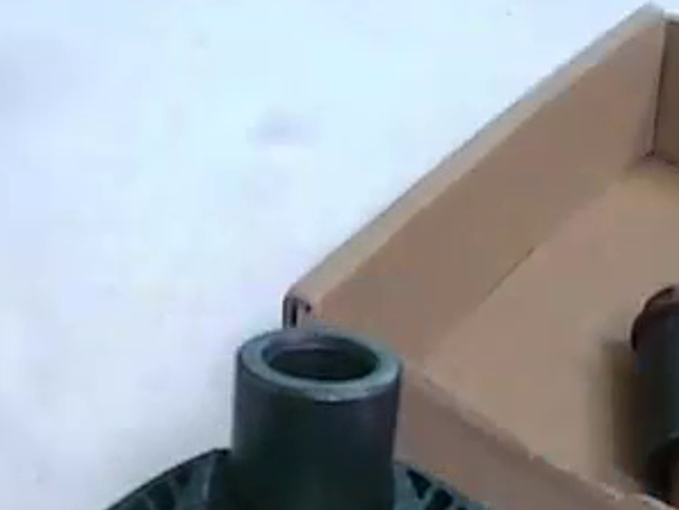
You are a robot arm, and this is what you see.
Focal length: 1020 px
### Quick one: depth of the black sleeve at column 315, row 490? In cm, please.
The depth is 11.5 cm.

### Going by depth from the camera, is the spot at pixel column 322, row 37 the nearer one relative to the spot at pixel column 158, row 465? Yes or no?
no

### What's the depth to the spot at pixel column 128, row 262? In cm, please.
Roughly 27.2 cm from the viewpoint.

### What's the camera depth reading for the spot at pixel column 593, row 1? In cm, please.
38.5 cm from the camera.

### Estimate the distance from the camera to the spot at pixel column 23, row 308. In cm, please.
Looks like 25.5 cm.

